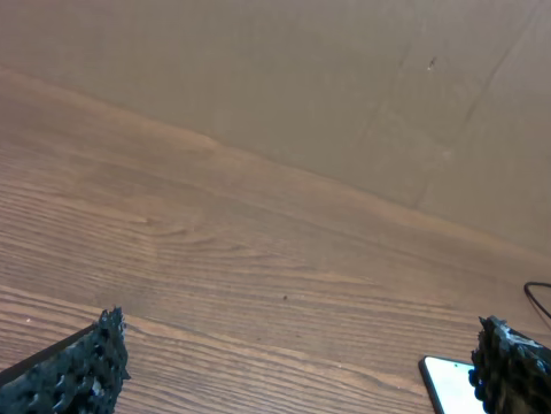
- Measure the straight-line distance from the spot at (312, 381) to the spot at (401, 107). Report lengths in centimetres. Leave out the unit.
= 44.8
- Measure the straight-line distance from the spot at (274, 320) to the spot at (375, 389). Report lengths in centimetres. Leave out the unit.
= 10.2
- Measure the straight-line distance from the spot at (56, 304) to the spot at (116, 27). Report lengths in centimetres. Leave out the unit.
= 42.3
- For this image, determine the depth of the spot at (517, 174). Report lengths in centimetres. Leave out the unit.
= 62.6
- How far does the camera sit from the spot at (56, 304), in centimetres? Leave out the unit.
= 27.9
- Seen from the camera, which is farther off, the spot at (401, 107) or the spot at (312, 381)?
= spot at (401, 107)
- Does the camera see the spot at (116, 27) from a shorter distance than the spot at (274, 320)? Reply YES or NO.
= NO
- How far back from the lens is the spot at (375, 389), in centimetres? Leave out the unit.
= 30.3
